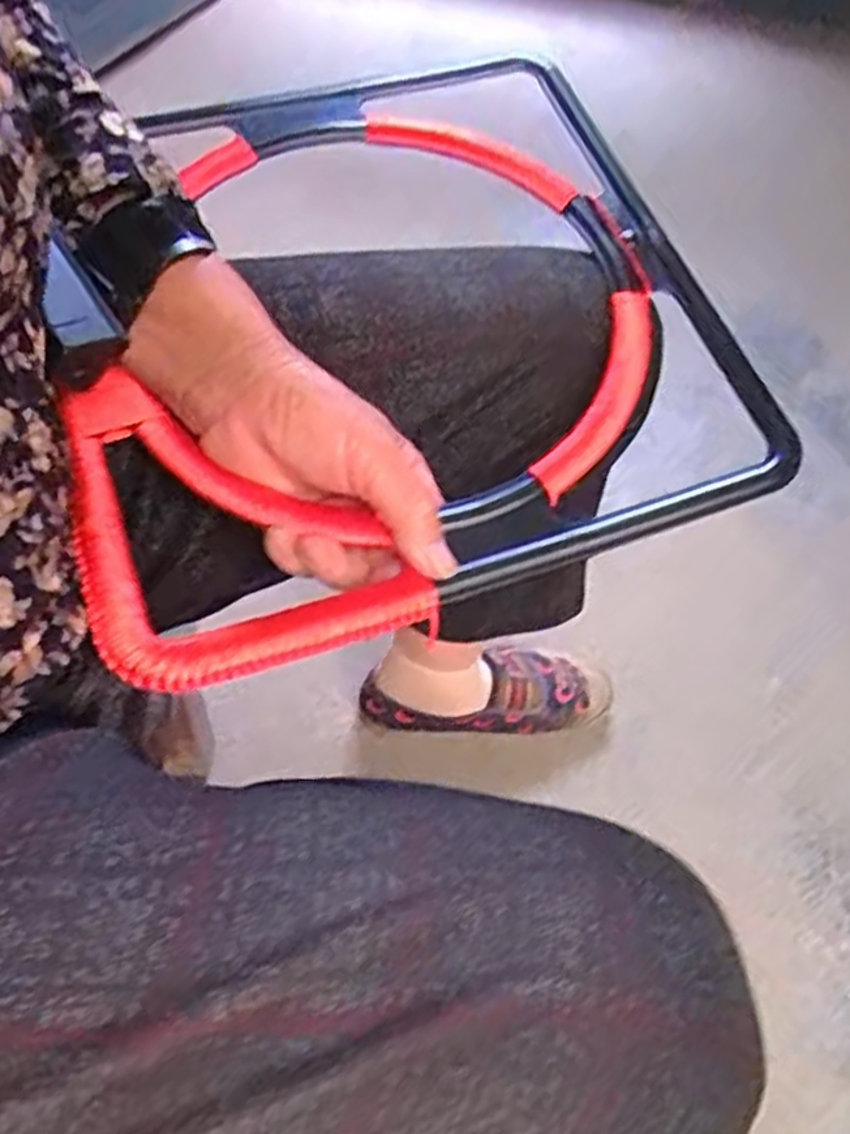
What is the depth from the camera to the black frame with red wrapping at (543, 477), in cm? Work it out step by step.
Edge pixels: (80, 590), (795, 430)
True size parallel to the image plane ≈ 37.6 cm
Size in pixels = √((795 − 80)² + (590 − 430)²) = 733 px
Focal length ≈ 840 px
Depth = focal length × true size ÷ size in pixels = 840 × 37.6 ÷ 733 = 43.1 cm
